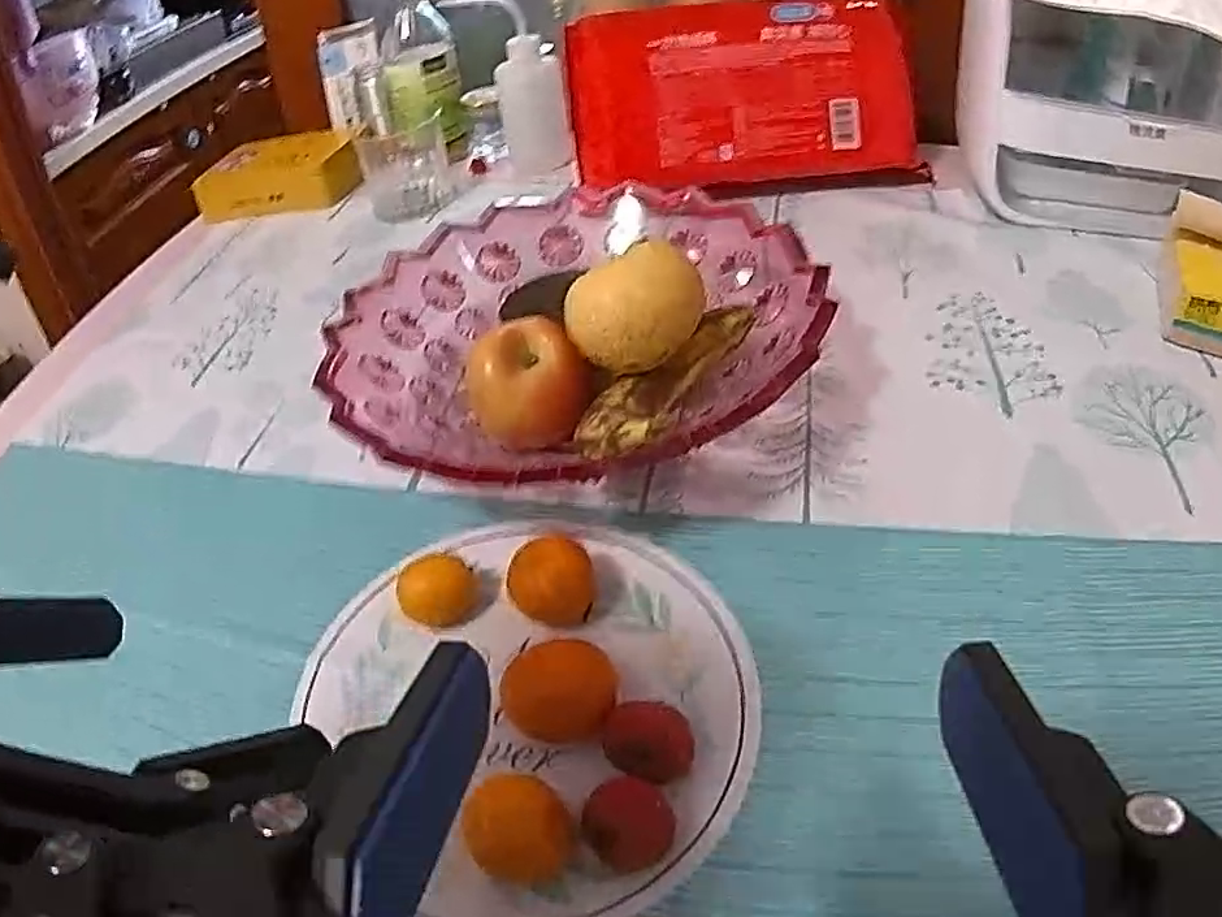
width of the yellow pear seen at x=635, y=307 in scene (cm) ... 7
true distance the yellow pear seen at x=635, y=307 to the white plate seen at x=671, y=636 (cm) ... 16
